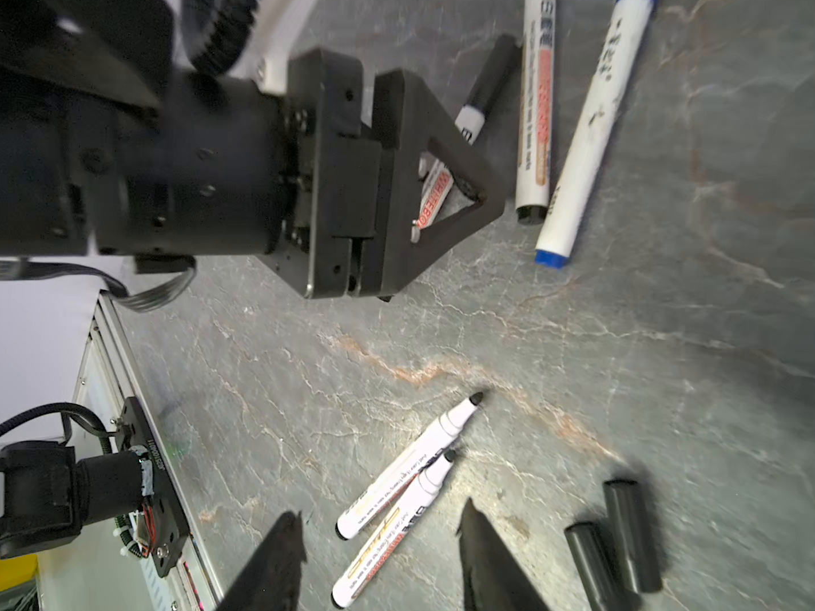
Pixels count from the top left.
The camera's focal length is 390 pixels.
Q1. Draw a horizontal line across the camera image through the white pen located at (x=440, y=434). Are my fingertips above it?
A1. No.

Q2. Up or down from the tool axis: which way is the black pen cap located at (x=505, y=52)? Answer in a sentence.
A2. To aim directly at the black pen cap located at (x=505, y=52), the end effector must shift, in its own frame, up.

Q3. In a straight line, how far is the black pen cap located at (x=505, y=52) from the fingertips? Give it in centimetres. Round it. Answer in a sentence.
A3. The Euclidean distance from the gripper fingertips to the black pen cap located at (x=505, y=52) is 21 cm.

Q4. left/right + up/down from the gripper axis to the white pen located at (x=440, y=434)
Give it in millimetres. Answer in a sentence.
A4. The in-plane displacement from the gripper axis to the white pen located at (x=440, y=434) amounts to 32 mm to the right and 51 mm down.

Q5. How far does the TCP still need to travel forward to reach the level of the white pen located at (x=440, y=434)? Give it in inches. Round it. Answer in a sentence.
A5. The white pen located at (x=440, y=434) lies ahead of the gripper tips, along the gripper axis, by 3 in.

